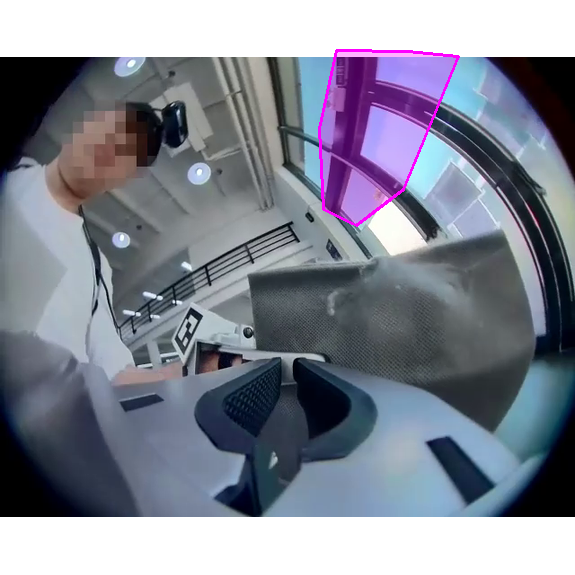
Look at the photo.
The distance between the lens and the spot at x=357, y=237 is 1.9 m.
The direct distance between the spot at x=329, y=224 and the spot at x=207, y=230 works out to 3.9 m.
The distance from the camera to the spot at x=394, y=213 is 1.1 m.
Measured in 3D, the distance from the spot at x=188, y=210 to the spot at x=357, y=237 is 4.4 m.
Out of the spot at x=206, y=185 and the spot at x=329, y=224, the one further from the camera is the spot at x=206, y=185.
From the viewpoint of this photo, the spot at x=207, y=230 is 3.9 m away.
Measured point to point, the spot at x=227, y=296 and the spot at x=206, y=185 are 3.1 m apart.
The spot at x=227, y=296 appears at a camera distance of 3.0 m.
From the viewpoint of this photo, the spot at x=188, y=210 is 3.1 m away.
